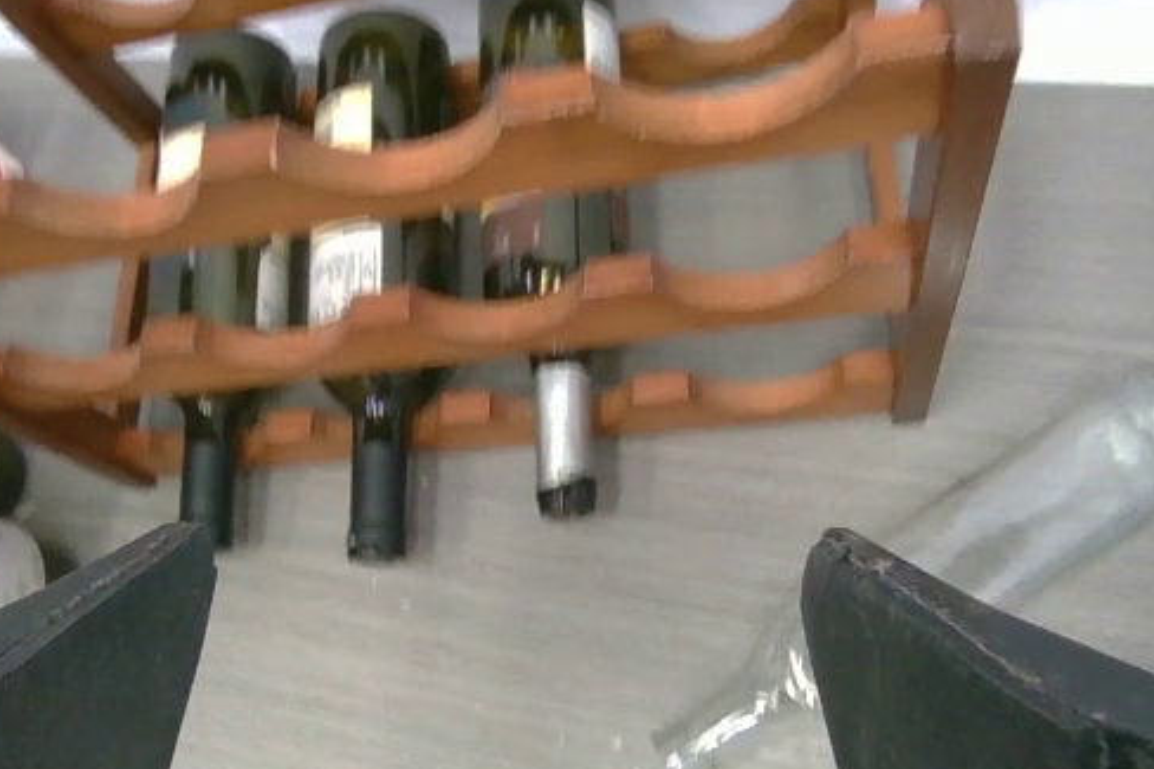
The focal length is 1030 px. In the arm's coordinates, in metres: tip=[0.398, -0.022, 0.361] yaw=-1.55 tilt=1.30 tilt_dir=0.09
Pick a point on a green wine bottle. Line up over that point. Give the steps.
Green wine bottle: pixel (381, 57)
Spot straight below the gripper: (696, 760)
Gap right in the picture ≈ -0.131 m
Gap up in the picture ≈ 0.348 m
Picture right, in the arm's axes = (cos(yaw), sin(yaw)) = (cos(-1.55), sin(-1.55)) = (0.021, -1.000)
Picture up, in the arm's axes = (-sin(yaw), cos(yaw)) = (1.000, 0.021)
Move = gap right × picture right + gap up × picture up = -0.131 × (0.021, -1.000) + 0.348 × (1.000, 0.021) = (0.345, 0.138) m
Goal = tip + move = (0.398, -0.022) + (0.345, 0.138) = (0.743, 0.116) m
Distance to move = √(0.345² + 0.138²) = 0.372 m
Lined up before the move (within 0.02 m)? 0.372 ≥ 0.02, so no
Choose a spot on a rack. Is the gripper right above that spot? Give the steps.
Rack: pixel (890, 74)
Spot straight below the gripper: (696, 760)
Gap right in the picture ≈ 0.082 m
Gap up in the picture ≈ 0.144 m
Picture right, in the arm's axes = (cos(yaw), sin(yaw)) = (cos(-1.55), sin(-1.55)) = (0.021, -1.000)
Picture up, in the arm's axes = (-sin(yaw), cos(yaw)) = (1.000, 0.021)
Move = gap right × picture right + gap up × picture up = 0.082 × (0.021, -1.000) + 0.144 × (1.000, 0.021) = (0.146, -0.079) m
Goal = tip + move = (0.398, -0.022) + (0.146, -0.079) = (0.544, -0.101) m
Distance to move = √(0.146² + (-0.079)²) = 0.166 m
Lined up (within 0.02 m)? 0.166 ≥ 0.02, so no
